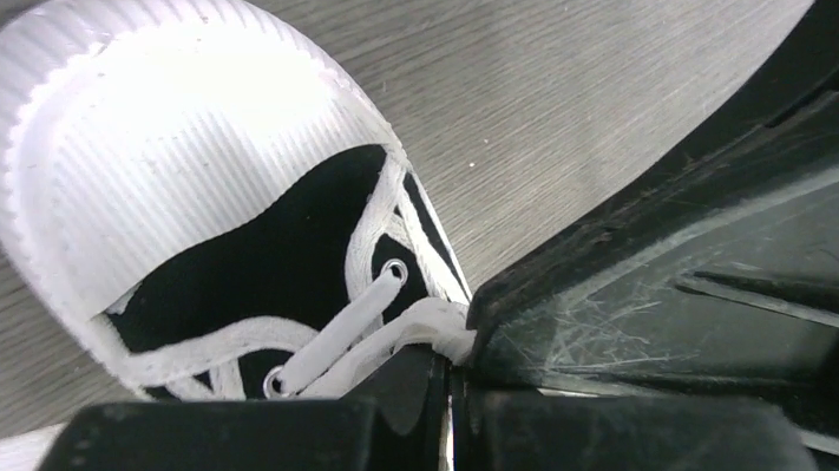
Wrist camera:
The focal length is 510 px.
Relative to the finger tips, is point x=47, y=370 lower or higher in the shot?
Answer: Lower.
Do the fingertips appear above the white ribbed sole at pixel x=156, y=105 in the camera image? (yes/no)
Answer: No.
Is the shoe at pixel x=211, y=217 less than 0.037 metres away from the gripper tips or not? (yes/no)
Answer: No.
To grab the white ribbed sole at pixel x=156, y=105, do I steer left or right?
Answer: left
